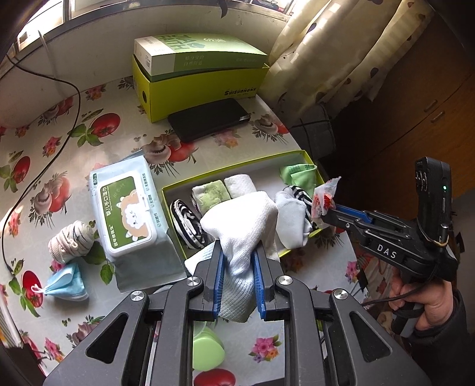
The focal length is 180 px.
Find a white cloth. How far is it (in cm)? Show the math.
Location: (294, 228)
Endpoints: (292, 195), (294, 248)
Apparent span = √((294 − 292)² + (248 − 195)²) = 53 px
Physical span ≈ 8.0 cm
Distance = focal length × physical span / apparent span = 180 × 8.0 / 53 = 27.2 cm
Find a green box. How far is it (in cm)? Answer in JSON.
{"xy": [162, 98], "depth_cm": 26.9}
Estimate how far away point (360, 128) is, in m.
0.72
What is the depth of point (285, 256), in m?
0.29
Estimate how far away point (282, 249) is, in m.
0.29
